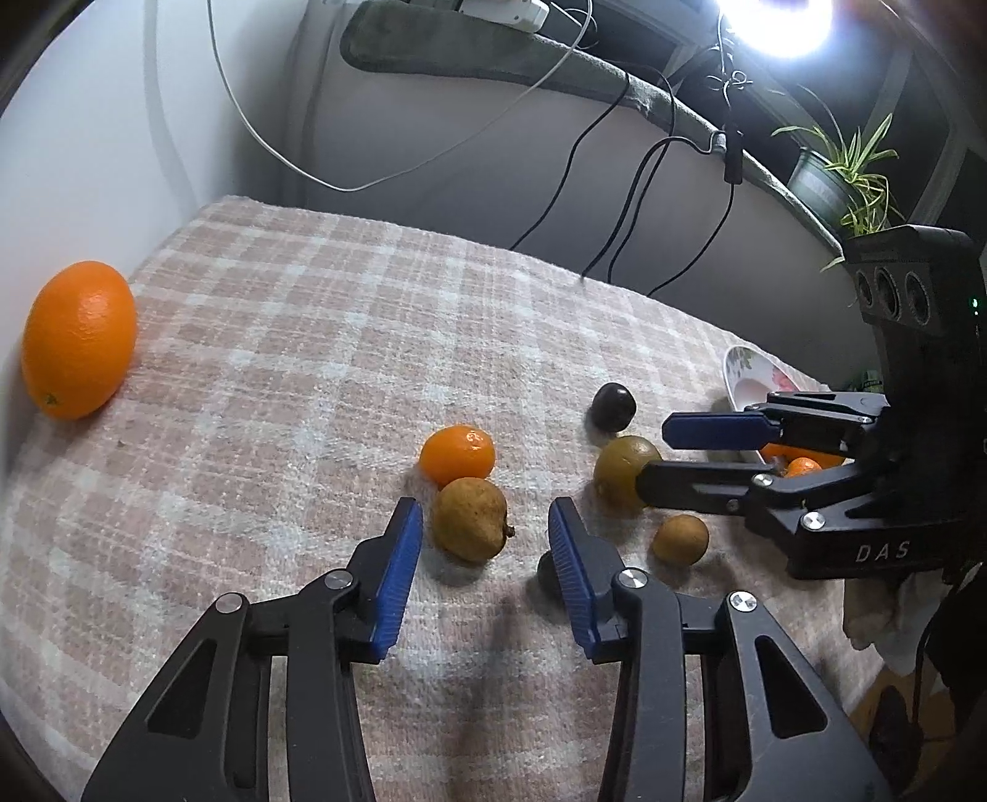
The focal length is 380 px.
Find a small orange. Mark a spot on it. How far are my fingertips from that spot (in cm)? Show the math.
Where the fingertips would meet: at (485, 508), depth ≈ 13.1 cm
Small orange: at (457, 454), depth ≈ 14.0 cm
Forward = object depth - fingertip depth = 14.0 - 13.1 = 0.9 cm
Right of the fingertips ≈ -1.1 cm
Down from the fingertips ≈ -1.8 cm
Total distance = sqrt(forward^2 + right^2 + down^2) = sqrt(0.9^2 + (-1.1)^2 + (-1.8)^2) = 2.3 cm
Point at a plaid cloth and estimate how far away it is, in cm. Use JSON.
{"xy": [309, 371], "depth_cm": 15.9}
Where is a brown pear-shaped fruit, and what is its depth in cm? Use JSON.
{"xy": [469, 520], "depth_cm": 12.2}
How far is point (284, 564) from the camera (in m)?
0.107
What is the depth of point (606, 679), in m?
0.113
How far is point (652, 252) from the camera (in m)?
0.428
